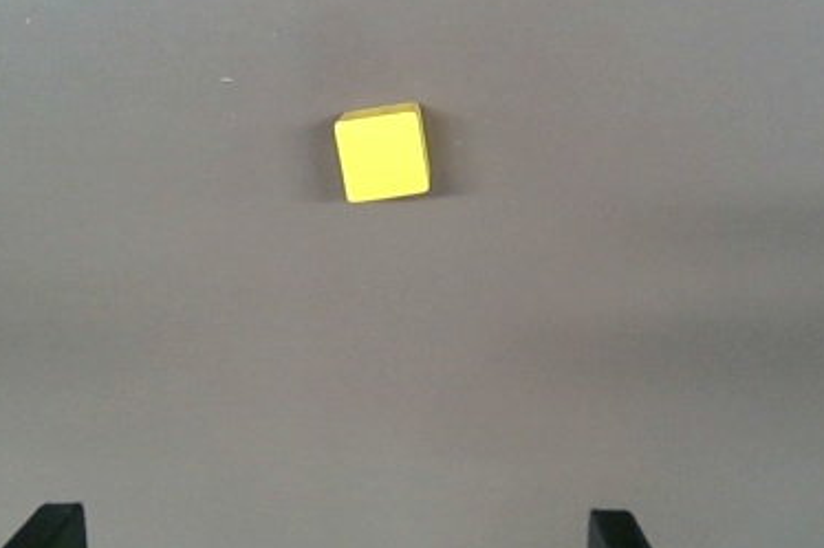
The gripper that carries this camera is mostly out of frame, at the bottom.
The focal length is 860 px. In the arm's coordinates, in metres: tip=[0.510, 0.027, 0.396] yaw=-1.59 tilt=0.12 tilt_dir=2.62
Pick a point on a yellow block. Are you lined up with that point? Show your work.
Yellow block: pixel (384, 161)
Going straight down, the gripper lands at: (412, 188)
Gap right in the picture ≈ -0.016 m
Gap up in the picture ≈ 0.016 m
Picture right, in the arm's axes = (cos(yaw), sin(yaw)) = (cos(-1.59), sin(-1.59)) = (-0.019, -1.000)
Picture up, in the arm's axes = (-sin(yaw), cos(yaw)) = (1.000, -0.019)
Move = gap right × picture right + gap up × picture up = -0.016 × (-0.019, -1.000) + 0.016 × (1.000, -0.019) = (0.016, 0.016) m
Target = tip + move = (0.510, 0.027) + (0.016, 0.016) = (0.526, 0.043) m
Distance to move = √(0.016² + 0.016²) = 0.023 m
Lined up (within 0.02 m)? 0.023 ≥ 0.02, so no
